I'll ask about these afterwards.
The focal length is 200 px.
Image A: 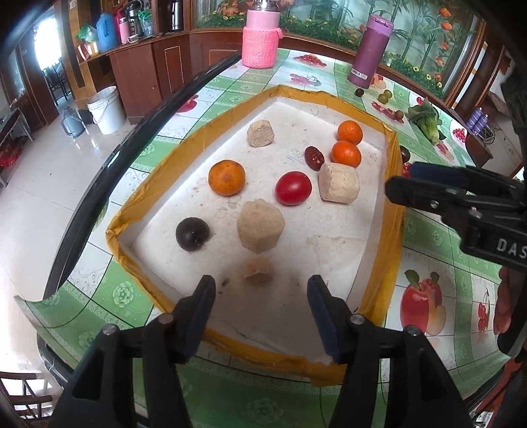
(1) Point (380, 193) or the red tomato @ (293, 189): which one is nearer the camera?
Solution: red tomato @ (293, 189)
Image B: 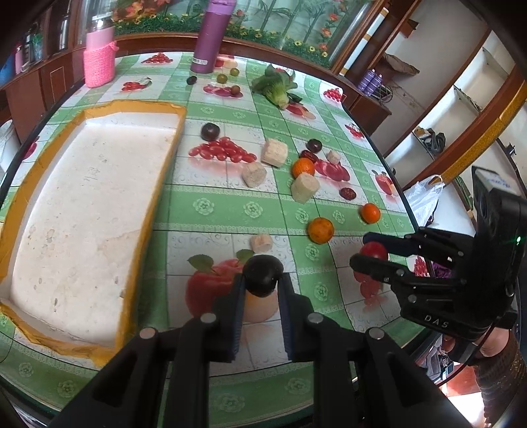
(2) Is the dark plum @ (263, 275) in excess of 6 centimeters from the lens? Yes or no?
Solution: Yes
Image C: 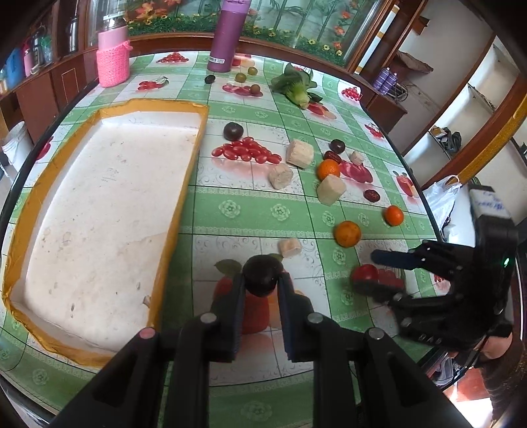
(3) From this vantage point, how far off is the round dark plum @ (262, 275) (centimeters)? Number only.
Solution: 11.4
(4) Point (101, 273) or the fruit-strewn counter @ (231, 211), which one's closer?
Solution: point (101, 273)
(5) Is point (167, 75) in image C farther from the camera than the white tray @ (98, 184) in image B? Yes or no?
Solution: Yes
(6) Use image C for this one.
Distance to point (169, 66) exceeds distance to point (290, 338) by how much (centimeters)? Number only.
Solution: 28.7
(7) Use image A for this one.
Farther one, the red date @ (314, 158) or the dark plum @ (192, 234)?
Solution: red date
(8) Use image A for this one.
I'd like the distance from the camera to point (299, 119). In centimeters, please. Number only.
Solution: 25.0
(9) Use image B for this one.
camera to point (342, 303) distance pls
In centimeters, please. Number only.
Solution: 21.8
